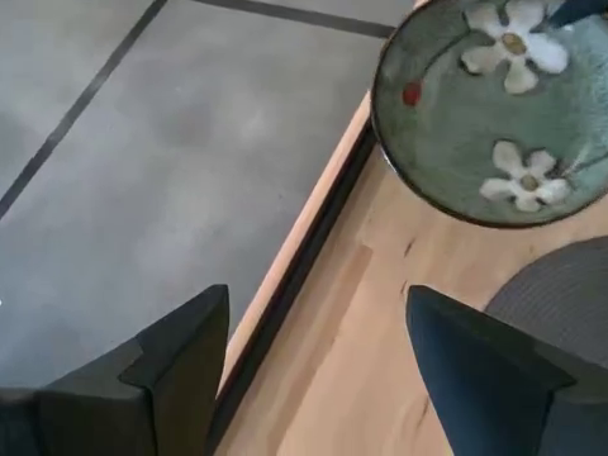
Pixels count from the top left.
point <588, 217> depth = 0.4 meters
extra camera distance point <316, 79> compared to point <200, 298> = 1.5 meters
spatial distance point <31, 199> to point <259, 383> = 1.6 meters
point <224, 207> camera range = 1.4 meters
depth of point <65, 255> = 1.5 meters
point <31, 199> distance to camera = 1.6 meters
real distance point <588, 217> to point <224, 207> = 1.1 meters
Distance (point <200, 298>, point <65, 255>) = 1.6 meters
